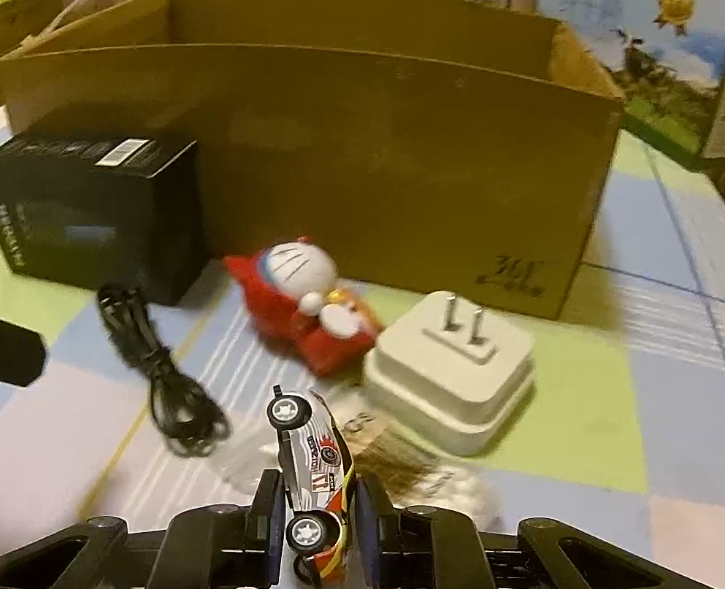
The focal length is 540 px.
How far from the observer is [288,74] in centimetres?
23.0

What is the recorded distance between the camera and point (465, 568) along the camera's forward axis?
0.07 meters

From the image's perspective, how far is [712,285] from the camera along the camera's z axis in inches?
13.23

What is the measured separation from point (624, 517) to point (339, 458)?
14.0 centimetres

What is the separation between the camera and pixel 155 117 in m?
0.26

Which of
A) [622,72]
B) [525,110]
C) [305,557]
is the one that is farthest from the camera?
[622,72]

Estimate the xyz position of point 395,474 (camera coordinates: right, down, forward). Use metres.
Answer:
(0.012, 0.061, 0.179)

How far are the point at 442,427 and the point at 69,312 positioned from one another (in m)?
0.20

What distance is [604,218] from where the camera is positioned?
0.39 meters

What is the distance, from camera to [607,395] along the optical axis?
0.25 meters

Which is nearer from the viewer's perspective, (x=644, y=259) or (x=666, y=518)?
(x=666, y=518)

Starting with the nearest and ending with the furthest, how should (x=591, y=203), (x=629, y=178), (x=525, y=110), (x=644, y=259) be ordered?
1. (x=525, y=110)
2. (x=591, y=203)
3. (x=644, y=259)
4. (x=629, y=178)

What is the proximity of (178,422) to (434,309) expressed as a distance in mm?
121

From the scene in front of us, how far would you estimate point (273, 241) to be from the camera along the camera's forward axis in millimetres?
294

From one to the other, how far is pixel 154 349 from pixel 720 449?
27.7 centimetres

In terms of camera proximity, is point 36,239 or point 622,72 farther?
point 622,72

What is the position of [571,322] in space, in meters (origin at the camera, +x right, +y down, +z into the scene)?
(0.116, 0.014, 0.289)

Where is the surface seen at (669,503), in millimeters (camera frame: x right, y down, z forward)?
(137, 87, 200)

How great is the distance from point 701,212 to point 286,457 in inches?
17.88

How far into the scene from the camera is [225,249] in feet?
1.00

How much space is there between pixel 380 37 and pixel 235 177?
8.37 inches

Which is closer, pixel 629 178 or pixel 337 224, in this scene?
pixel 337 224

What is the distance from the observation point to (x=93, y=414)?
0.22 metres
